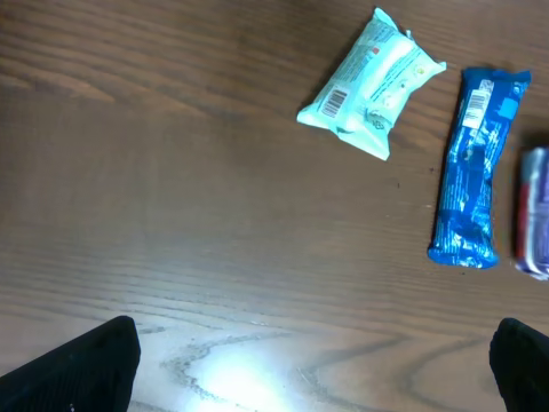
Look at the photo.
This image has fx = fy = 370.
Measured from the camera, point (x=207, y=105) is 32.6 centimeters away.
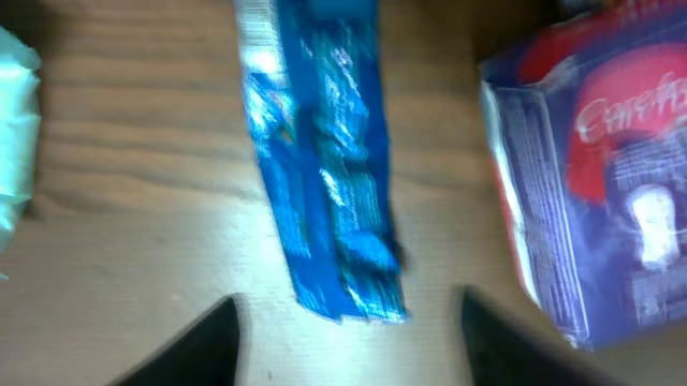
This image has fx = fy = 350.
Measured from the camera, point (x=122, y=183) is 17.0 centimeters away.
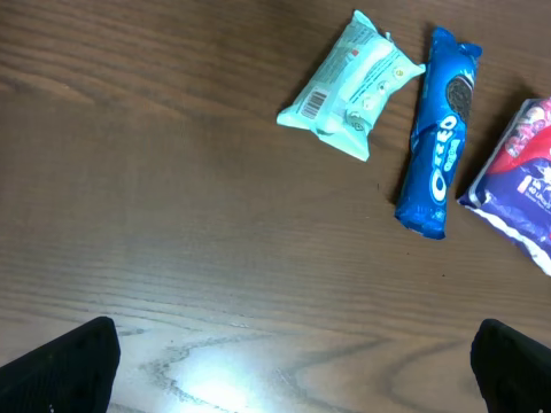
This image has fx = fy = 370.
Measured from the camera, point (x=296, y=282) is 33.8 centimeters away.
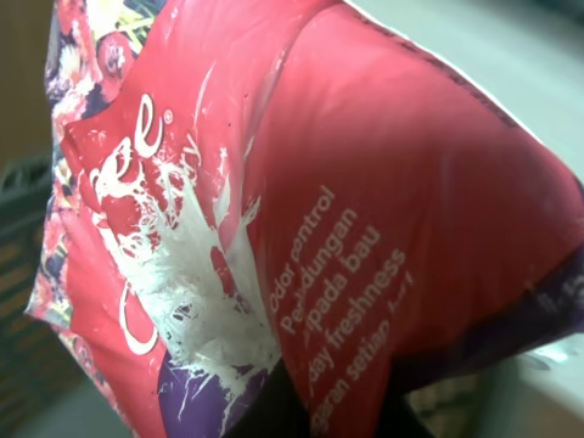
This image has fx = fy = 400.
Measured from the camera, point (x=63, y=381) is 36.0 centimeters away.
